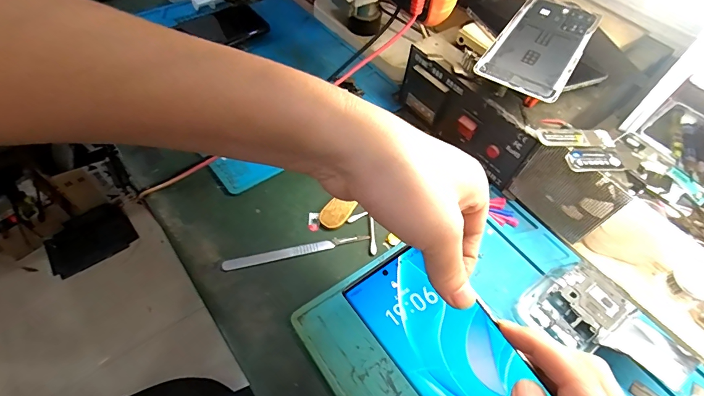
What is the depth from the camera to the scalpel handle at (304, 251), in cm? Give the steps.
Opposite edges: (220, 267), (369, 237)
Physical size across the line of sight ≈ 13.7 cm
Apparent size = sqrt((369 - 220)^2 + (267 - 237)^2) = 152 px
Focal length ≈ 370 px
Distance = focal length * physical size / apparent size = 370 * 13.7 / 152 = 33.3 cm
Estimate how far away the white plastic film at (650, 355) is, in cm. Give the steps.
Opposite edges: (613, 331), (689, 395)
Physical size across the line of sight ≈ 7.5 cm
Apparent size = sqrt((689 - 613)^2 + (395 - 331)^2) = 99 px
Distance = focal length * physical size / apparent size = 370 * 7.5 / 99 = 28.0 cm
